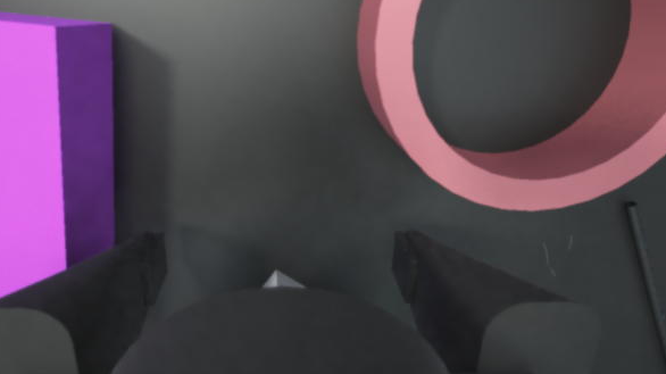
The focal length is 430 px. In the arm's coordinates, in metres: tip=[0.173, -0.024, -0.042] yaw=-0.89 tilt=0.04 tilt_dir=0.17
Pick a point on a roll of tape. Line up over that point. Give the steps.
Roll of tape: at (659, 43)
Going straight down, the gripper lands at: (279, 225)
Gap right in the picture ≈ 0.108 m
Gap up in the picture ≈ 0.062 m
Picture right, in the arm's axes = (cos(yaw), sin(yaw)) = (cos(-0.89), sin(-0.89)) = (0.629, -0.777)
Picture up, in the arm's axes = (-sin(yaw), cos(yaw)) = (0.777, 0.629)
Move = gap right × picture right + gap up × picture up = 0.108 × (0.629, -0.777) + 0.062 × (0.777, 0.629) = (0.116, -0.045) m
Goal = tip + move = (0.173, -0.024) + (0.116, -0.045) = (0.289, -0.069) m
Distance to move = √(0.116² + (-0.045)²) = 0.124 m
Already lined up (within 0.02 m)? 0.124 ≥ 0.02, so no
